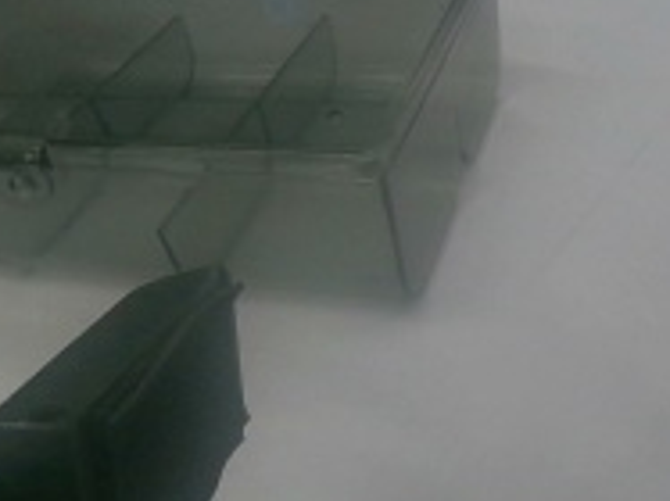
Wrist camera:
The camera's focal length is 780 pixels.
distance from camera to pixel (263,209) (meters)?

Its depth is about 0.194 m.

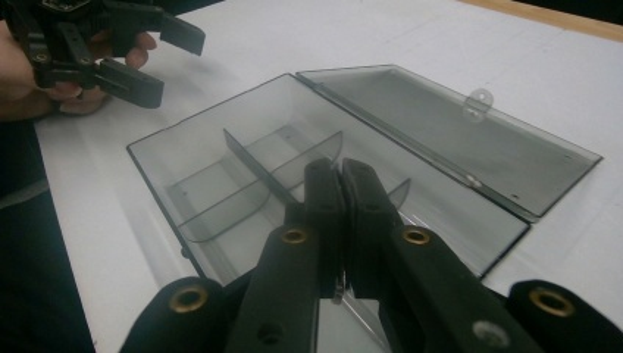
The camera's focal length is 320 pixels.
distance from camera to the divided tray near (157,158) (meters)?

Its depth is about 0.213 m.

